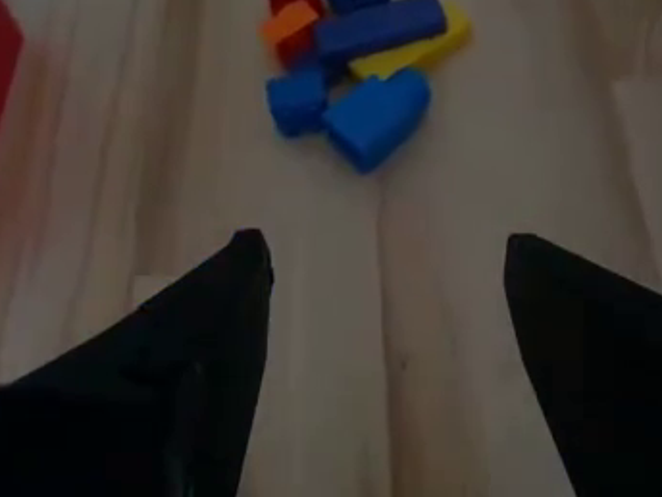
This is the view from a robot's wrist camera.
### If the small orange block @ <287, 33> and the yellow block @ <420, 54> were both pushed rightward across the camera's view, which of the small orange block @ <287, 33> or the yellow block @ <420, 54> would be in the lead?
The yellow block.

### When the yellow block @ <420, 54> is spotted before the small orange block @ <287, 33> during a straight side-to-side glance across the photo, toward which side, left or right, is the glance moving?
Left.

